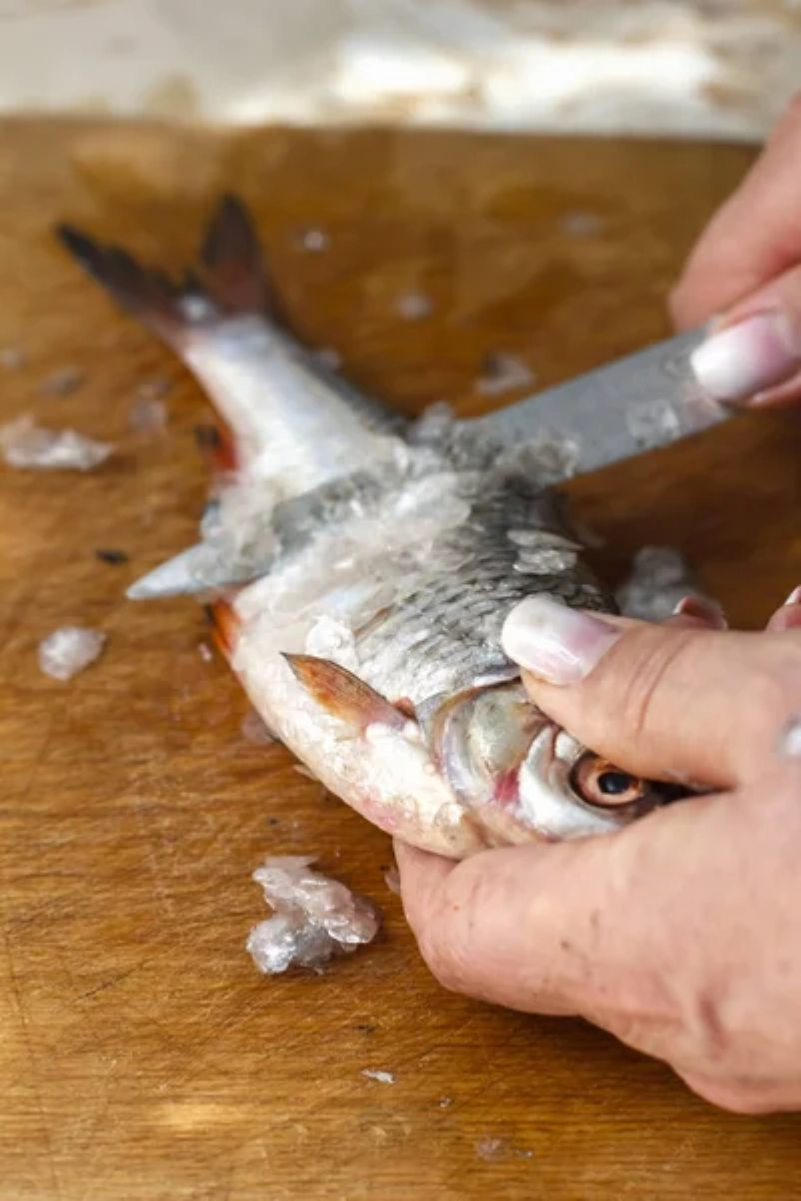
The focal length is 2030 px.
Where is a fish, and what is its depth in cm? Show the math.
Position in the image: (371, 569)
Endpoints: (71, 227), (551, 839)
Apparent size = √((551 - 71)² + (839 - 227)²) = 778 px
Real size ≈ 15.5 cm
Distance from the camera = focal length · real size / apparent size = 2030 · 15.5 / 778 = 40.4 cm
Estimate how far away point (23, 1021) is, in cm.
36.9
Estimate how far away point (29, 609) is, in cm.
44.3
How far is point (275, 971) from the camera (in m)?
0.374
